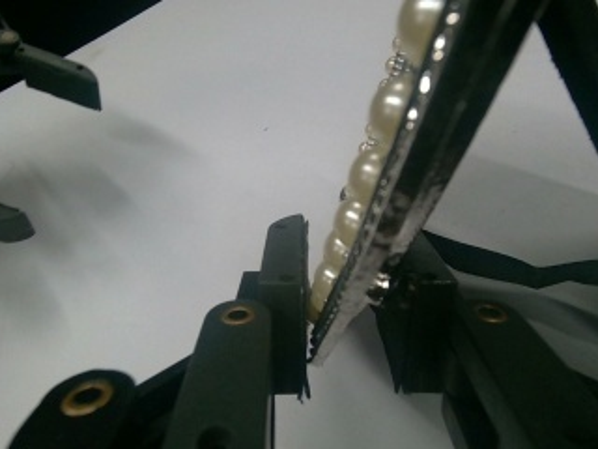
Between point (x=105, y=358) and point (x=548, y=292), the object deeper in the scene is point (x=105, y=358).
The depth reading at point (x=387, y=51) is 26.4 centimeters.
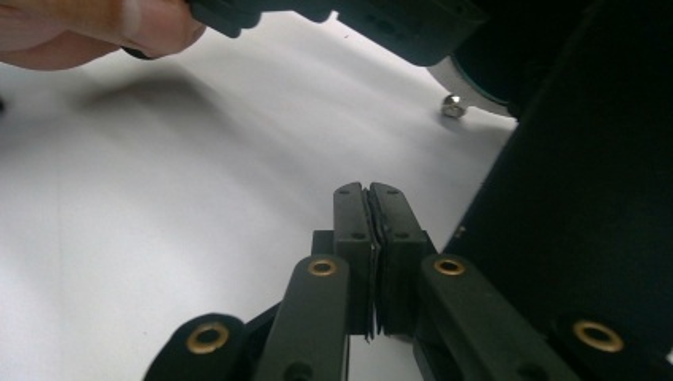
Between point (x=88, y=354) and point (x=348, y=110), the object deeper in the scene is point (x=348, y=110).
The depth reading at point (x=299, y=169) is 15.1 centimeters.
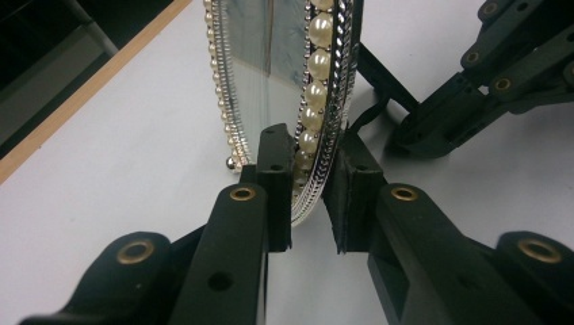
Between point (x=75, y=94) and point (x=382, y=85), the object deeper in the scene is point (x=75, y=94).
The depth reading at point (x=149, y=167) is 23.5 centimeters.
